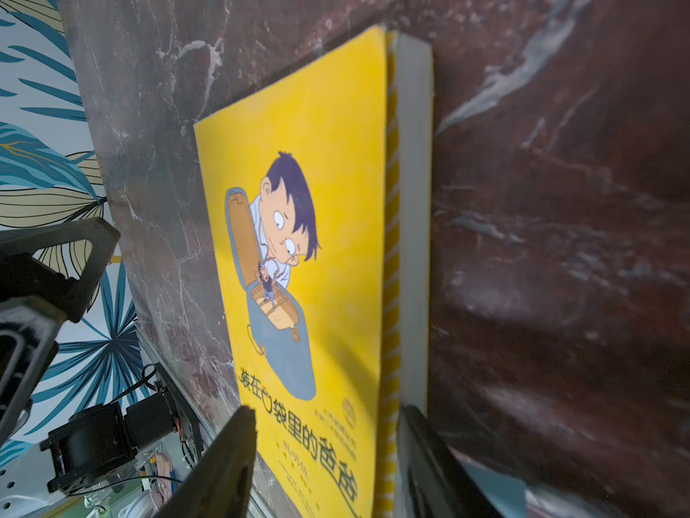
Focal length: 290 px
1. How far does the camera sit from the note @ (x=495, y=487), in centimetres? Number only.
10.0
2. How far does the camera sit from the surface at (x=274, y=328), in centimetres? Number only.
14.2
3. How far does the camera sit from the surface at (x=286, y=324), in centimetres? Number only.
13.2
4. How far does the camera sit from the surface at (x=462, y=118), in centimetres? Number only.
8.1
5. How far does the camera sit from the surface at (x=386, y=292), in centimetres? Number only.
8.5
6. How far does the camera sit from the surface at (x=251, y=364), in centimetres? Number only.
17.9
